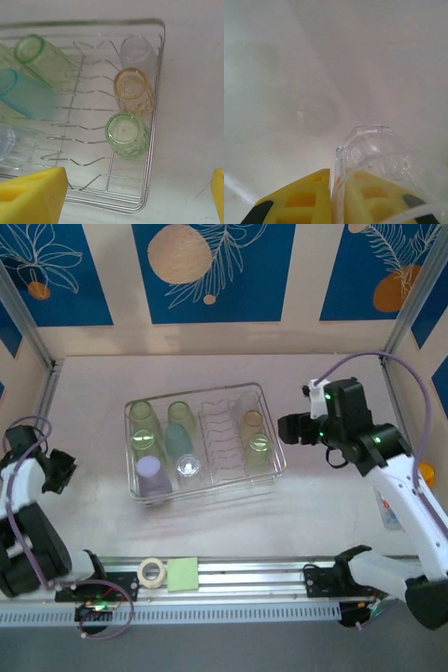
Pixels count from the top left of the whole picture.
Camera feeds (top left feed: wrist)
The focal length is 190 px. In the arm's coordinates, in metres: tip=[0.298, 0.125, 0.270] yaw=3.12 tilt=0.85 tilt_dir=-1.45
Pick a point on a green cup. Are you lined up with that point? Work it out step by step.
Green cup: at (125, 133)
Spot straight below the gripper: (162, 180)
Error right in the picture ≈ -0.043 m
Error up in the picture ≈ 0.062 m
Picture right, in the arm's axes = (cos(yaw), sin(yaw)) = (cos(3.12), sin(3.12)) = (-1.000, 0.022)
Picture up, in the arm's axes = (-sin(yaw), cos(yaw)) = (-0.022, -1.000)
Move = error right × picture right + error up × picture up = -0.043 × (-1.000, 0.022) + 0.062 × (-0.022, -1.000) = (0.042, -0.063) m
Goal = tip + move = (0.298, 0.125) + (0.042, -0.063) = (0.340, 0.062) m
Length of the move = √(0.042² + (-0.063)²) = 0.076 m
Lined up (within 0.02 m)? 0.076 ≥ 0.02, so no
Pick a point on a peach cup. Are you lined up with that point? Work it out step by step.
Peach cup: at (133, 89)
Spot straight below the gripper: (162, 180)
Error right in the picture ≈ -0.035 m
Error up in the picture ≈ 0.132 m
Picture right, in the arm's axes = (cos(yaw), sin(yaw)) = (cos(3.12), sin(3.12)) = (-1.000, 0.022)
Picture up, in the arm's axes = (-sin(yaw), cos(yaw)) = (-0.022, -1.000)
Move = error right × picture right + error up × picture up = -0.035 × (-1.000, 0.022) + 0.132 × (-0.022, -1.000) = (0.032, -0.133) m
Goal = tip + move = (0.298, 0.125) + (0.032, -0.133) = (0.330, -0.008) m
Length of the move = √(0.032² + (-0.133)²) = 0.137 m
Lined up (within 0.02 m)? 0.137 ≥ 0.02, so no
